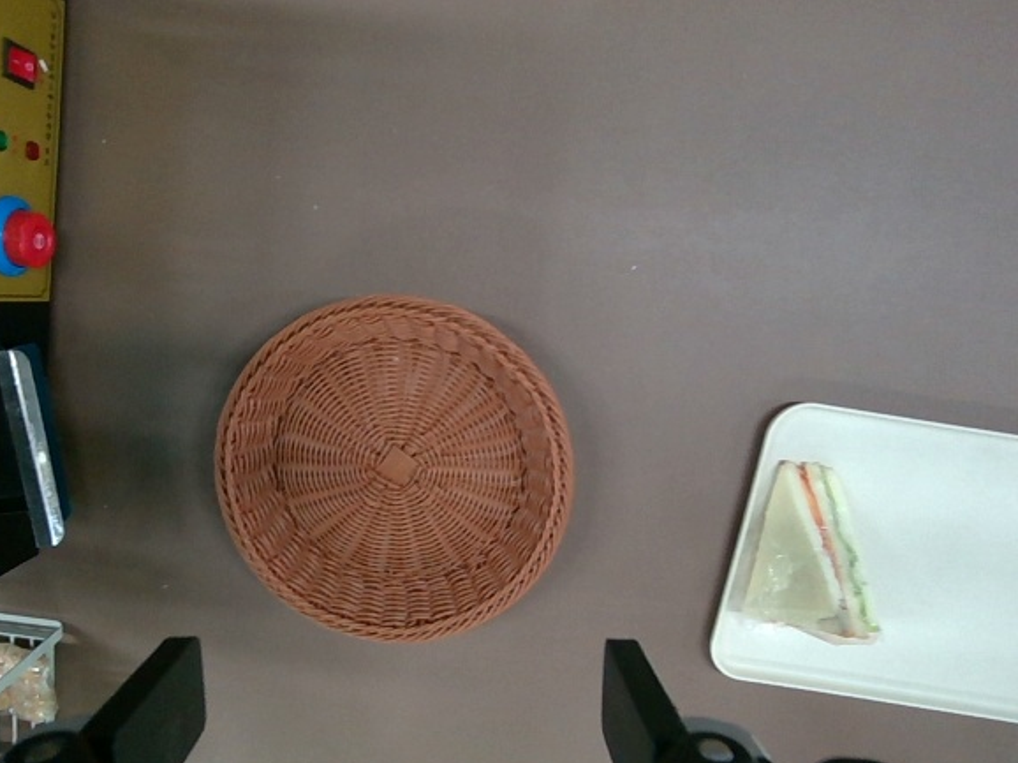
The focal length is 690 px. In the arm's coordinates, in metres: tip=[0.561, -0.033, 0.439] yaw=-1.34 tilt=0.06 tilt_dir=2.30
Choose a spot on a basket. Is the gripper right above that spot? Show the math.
Basket: pixel (393, 446)
Where the gripper would land: (469, 394)
Error right in the picture: about -0.066 m
Error up in the picture: about -0.045 m
Picture right, in the arm's axes = (cos(yaw), sin(yaw)) = (cos(-1.34), sin(-1.34)) = (0.229, -0.973)
Picture up, in the arm's axes = (-sin(yaw), cos(yaw)) = (0.973, 0.229)
Move = error right * picture right + error up * picture up = -0.066 * (0.229, -0.973) + (-0.045) * (0.973, 0.229) = (-0.059, 0.054) m
Goal = tip + move = (0.561, -0.033) + (-0.059, 0.054) = (0.502, 0.021) m
Length of the move = sqrt((-0.059)^2 + 0.054^2) = 0.080 m
Lined up (within 0.02 m)? 0.080 >= 0.02, so no
